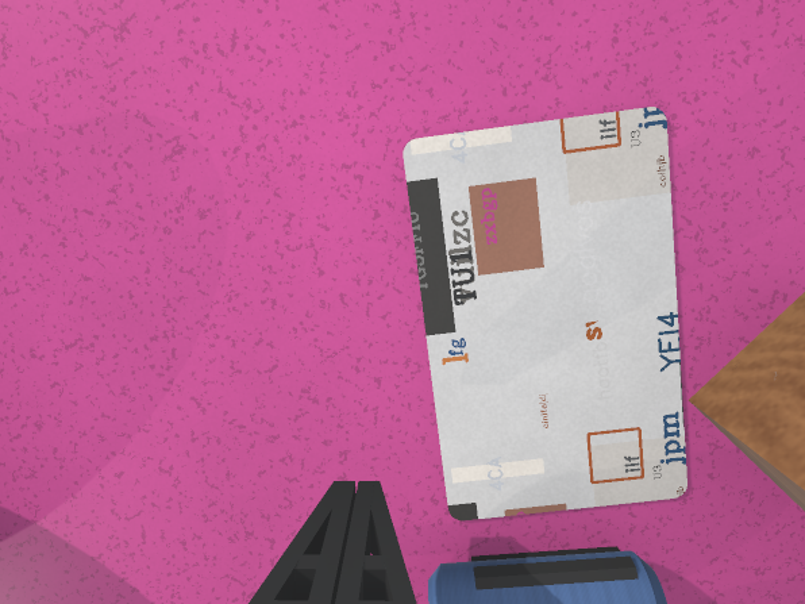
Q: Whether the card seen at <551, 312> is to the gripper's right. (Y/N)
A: Y.
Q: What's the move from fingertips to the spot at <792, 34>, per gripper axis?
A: Right: 86 millimetres, up: 89 millimetres, forward: 20 millimetres.
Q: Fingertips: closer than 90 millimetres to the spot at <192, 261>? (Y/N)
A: Y.
